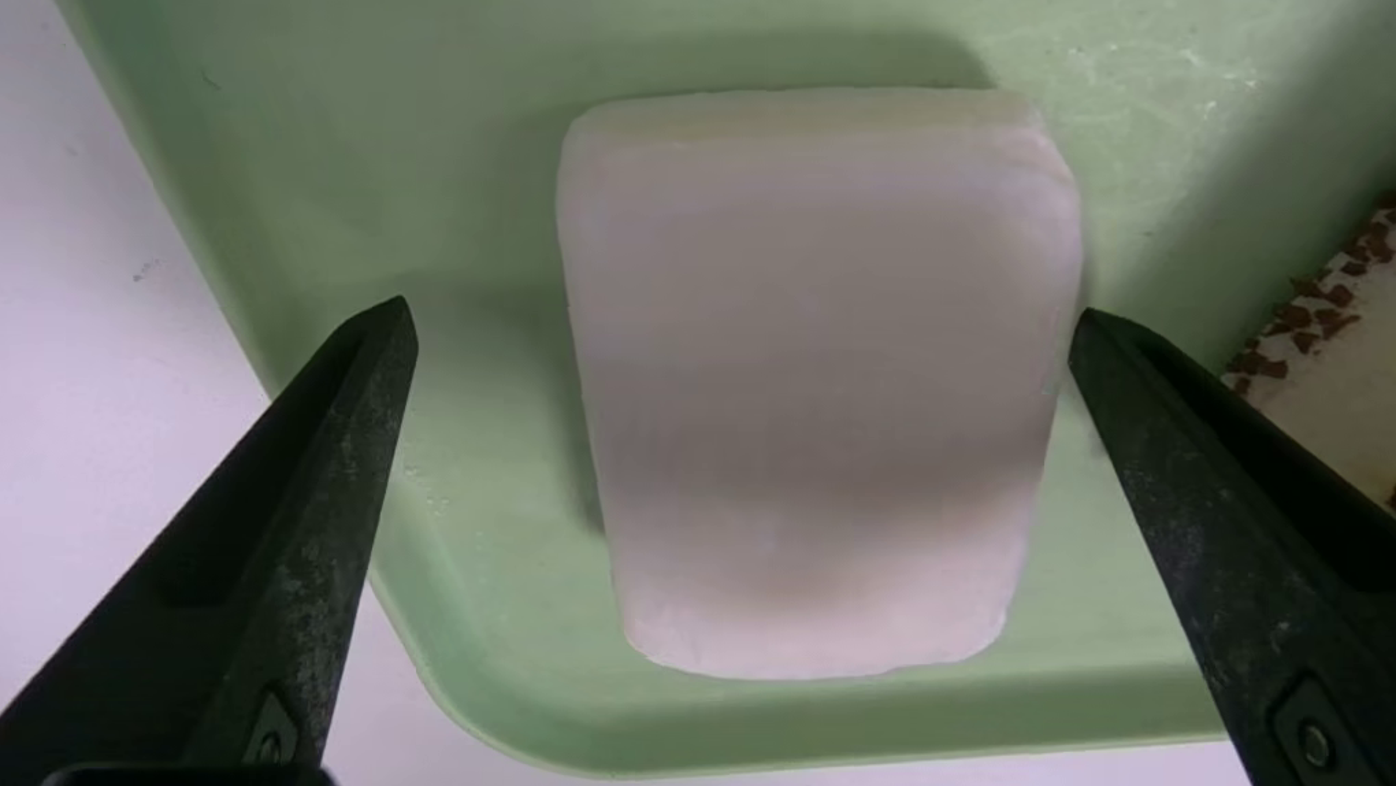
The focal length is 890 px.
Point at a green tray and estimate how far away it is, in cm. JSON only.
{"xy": [359, 30], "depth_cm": 11.3}
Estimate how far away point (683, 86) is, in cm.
11.4
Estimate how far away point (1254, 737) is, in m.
0.086
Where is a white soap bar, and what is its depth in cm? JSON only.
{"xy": [821, 236], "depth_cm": 9.6}
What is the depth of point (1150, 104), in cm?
11.3
